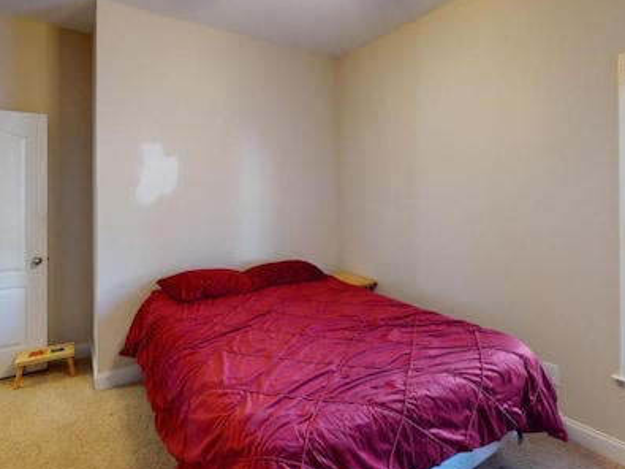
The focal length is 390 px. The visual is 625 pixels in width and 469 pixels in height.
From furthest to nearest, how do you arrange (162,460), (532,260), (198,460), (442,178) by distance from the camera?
(442,178) > (532,260) > (162,460) > (198,460)

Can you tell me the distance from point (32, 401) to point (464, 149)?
11.1 ft

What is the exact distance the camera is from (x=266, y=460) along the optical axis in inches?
45.3

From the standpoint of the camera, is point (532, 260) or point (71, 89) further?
point (71, 89)

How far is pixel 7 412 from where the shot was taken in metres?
2.42

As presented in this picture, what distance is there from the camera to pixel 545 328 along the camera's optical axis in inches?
92.0

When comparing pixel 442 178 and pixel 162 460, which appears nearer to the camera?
pixel 162 460

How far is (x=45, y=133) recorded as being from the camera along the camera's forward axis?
2.98m

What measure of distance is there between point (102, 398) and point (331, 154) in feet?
9.27

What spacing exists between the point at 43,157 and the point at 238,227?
1.59 metres

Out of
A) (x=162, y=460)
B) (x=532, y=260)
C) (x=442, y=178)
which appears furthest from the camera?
(x=442, y=178)

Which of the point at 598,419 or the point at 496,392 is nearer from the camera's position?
the point at 496,392

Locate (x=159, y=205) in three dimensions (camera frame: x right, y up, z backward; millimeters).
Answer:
(-1195, 229, -3006)

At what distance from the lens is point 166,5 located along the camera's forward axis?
281cm

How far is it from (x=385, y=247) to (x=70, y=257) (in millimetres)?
2672

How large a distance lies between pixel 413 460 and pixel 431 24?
2.86 metres

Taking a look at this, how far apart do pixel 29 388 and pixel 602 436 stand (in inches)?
141

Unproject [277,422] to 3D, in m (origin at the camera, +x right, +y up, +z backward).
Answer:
(-0.11, -0.60, -1.26)

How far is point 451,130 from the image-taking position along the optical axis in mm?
2817

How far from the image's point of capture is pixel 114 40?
275 centimetres

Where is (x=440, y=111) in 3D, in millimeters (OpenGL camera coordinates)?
(936, 900, -2888)

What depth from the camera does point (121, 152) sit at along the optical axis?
281 centimetres

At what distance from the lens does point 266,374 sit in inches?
63.2
